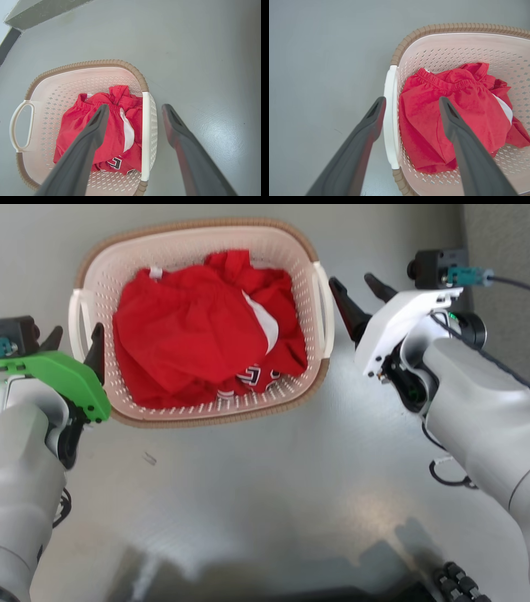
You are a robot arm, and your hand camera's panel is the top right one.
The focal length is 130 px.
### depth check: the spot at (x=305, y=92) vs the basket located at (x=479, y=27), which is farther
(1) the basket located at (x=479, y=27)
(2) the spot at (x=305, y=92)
(2) the spot at (x=305, y=92)

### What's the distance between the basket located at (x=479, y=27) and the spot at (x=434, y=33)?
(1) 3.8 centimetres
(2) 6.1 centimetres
(2) 6.1 centimetres

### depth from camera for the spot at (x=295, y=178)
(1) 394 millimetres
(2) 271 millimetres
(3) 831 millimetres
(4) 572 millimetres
(2) 271 millimetres

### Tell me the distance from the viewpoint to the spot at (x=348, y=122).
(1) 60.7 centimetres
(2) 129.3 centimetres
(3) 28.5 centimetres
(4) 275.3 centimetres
(3) 28.5 centimetres

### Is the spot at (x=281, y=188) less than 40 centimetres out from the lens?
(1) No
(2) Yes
(2) Yes

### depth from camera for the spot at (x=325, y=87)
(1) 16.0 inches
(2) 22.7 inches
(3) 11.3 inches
(3) 11.3 inches

